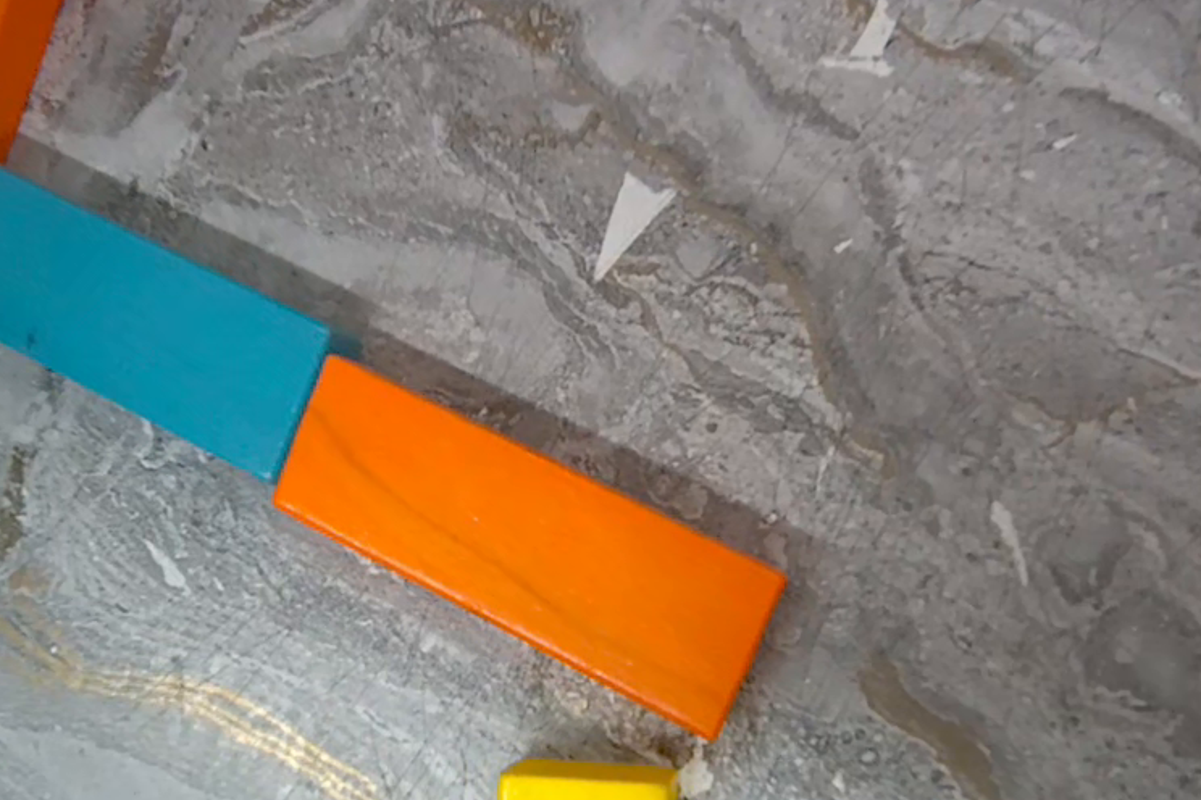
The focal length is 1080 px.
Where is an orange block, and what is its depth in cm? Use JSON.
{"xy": [646, 604], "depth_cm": 18.2}
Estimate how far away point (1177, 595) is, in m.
0.17
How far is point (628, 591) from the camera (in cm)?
18.3
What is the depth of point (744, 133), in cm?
19.3
